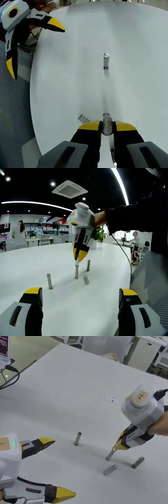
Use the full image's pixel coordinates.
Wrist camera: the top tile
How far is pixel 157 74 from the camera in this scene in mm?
189

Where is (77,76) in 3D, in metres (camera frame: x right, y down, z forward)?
(-0.017, -0.020, 0.231)

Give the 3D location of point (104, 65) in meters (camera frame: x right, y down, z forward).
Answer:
(0.047, -0.045, 0.205)

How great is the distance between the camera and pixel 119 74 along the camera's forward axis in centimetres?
21.1

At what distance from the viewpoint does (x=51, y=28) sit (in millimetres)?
164

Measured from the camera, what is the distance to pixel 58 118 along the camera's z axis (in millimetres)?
217

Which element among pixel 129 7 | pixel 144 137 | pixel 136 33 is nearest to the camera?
pixel 144 137

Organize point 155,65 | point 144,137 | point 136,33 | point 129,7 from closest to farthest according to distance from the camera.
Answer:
point 144,137, point 155,65, point 136,33, point 129,7

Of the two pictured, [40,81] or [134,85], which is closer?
[134,85]

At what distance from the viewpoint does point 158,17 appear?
0.232 metres

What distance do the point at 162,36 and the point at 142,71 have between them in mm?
197

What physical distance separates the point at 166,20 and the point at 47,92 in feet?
1.941

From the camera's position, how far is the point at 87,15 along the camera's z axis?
285 mm

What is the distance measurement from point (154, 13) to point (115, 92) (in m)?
0.446

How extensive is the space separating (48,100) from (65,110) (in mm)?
59

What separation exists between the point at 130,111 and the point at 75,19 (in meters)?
0.361

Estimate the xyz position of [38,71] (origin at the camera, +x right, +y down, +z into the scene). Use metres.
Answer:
(-0.145, -0.036, 0.261)

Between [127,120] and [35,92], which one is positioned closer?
[127,120]

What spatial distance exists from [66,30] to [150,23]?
0.338m

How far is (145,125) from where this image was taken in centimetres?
16.9

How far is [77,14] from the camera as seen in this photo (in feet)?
0.975

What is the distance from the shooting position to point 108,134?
96mm

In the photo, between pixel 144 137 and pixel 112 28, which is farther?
pixel 112 28
